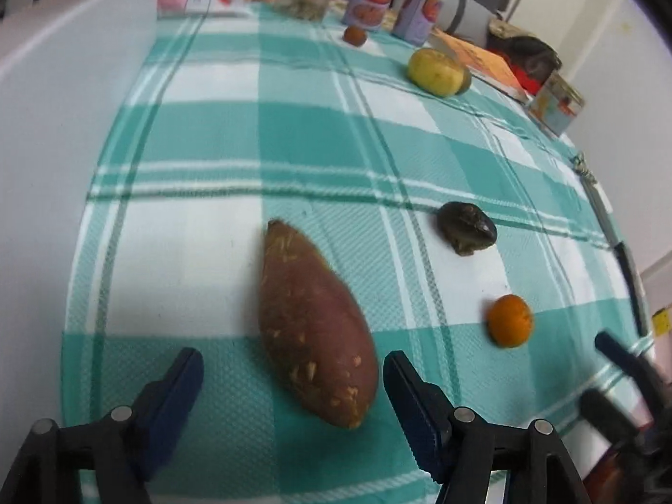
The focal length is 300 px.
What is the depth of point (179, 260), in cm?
13.6
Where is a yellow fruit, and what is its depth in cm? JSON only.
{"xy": [436, 71], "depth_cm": 24.5}
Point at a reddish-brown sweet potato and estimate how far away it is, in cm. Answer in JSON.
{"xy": [313, 322], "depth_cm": 9.7}
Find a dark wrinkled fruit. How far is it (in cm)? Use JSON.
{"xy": [466, 227], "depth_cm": 15.6}
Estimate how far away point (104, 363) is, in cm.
10.9
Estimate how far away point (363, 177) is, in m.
0.181
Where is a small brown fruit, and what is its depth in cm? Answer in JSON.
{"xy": [355, 35], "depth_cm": 29.0}
